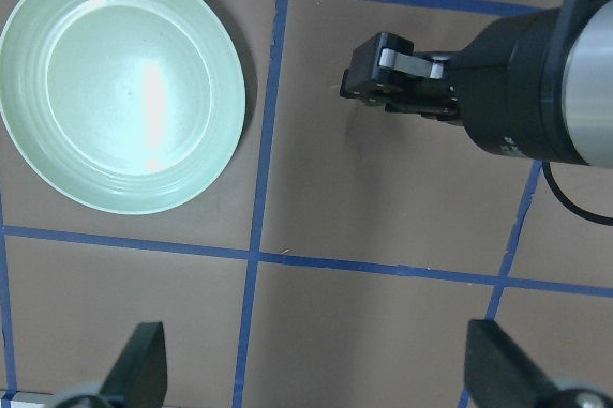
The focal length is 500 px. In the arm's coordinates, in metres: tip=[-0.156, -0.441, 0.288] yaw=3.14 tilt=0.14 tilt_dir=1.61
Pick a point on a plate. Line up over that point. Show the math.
Plate: at (118, 79)
Going straight down, the gripper lands at: (296, 141)
Error right in the picture ≈ -0.144 m
Error up in the picture ≈ 0.056 m
Picture right, in the arm's axes = (cos(yaw), sin(yaw)) = (cos(3.14), sin(3.14)) = (-1.000, 0.002)
Picture up, in the arm's axes = (-sin(yaw), cos(yaw)) = (-0.002, -1.000)
Move = error right * picture right + error up * picture up = -0.144 * (-1.000, 0.002) + 0.056 * (-0.002, -1.000) = (0.144, -0.056) m
Goal = tip + move = (-0.156, -0.441) + (0.144, -0.056) = (-0.012, -0.497) m
Length of the move = sqrt(0.144^2 + (-0.056)^2) = 0.155 m
Already lined up (within 0.02 m)? 0.155 >= 0.02, so no
